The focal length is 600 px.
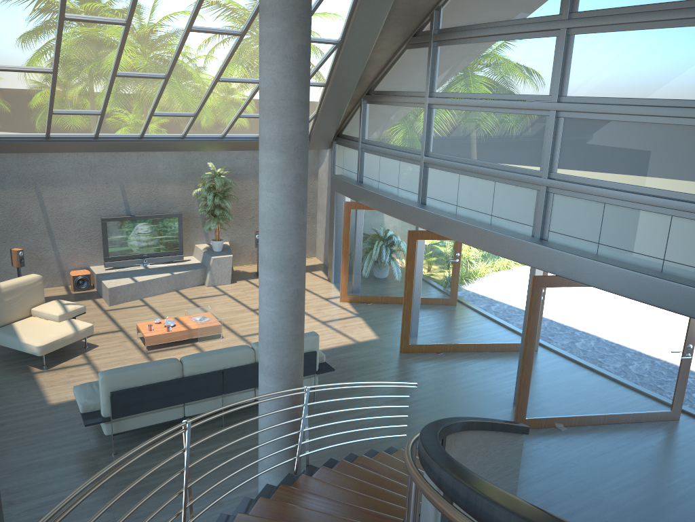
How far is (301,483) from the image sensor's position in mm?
4788

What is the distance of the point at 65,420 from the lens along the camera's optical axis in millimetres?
7211

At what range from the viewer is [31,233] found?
11.4 metres

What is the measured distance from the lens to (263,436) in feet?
16.9

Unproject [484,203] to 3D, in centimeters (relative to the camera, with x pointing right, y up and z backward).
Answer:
(188, 79, -826)

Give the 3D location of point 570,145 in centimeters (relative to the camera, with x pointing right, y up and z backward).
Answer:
(257, 133, -694)

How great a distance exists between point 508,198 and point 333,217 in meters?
5.24

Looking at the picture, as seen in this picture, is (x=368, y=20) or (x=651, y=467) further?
(x=368, y=20)

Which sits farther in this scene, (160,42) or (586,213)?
(160,42)

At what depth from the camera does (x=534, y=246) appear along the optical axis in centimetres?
717

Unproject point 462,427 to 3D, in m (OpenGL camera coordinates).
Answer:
(0.84, -1.21, -4.39)

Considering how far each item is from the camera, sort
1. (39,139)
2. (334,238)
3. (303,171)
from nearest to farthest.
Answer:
(303,171), (39,139), (334,238)

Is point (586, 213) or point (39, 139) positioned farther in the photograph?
point (39, 139)

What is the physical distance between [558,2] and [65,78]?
660 cm

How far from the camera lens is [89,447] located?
21.9ft

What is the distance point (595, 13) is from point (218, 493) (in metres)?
6.37

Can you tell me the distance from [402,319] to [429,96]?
343 cm

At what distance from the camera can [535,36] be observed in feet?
23.6

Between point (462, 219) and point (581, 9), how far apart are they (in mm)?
2984

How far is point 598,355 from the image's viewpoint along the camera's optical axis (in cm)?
734

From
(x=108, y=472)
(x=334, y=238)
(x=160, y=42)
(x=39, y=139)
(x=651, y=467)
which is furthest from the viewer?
(x=334, y=238)

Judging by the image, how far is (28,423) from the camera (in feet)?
23.4

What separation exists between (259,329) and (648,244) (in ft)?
13.6
